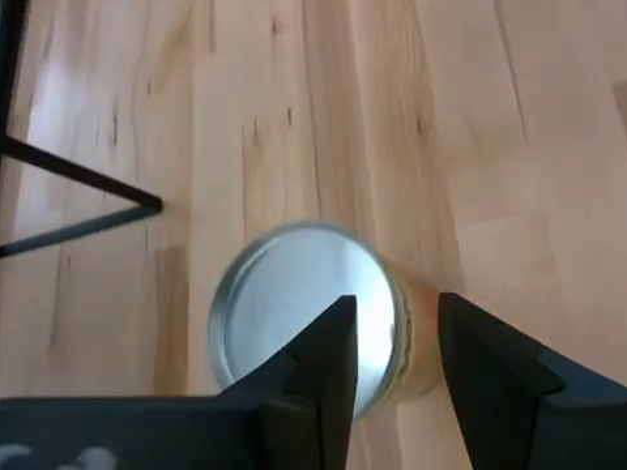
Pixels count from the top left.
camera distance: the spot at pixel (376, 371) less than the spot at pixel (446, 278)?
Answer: yes
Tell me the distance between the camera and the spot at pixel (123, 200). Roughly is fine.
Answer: 34 centimeters
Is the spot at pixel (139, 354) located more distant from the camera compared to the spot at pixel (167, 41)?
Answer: no
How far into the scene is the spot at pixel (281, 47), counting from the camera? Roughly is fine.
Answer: 30 centimeters
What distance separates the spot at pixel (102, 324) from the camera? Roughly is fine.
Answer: 32 centimeters
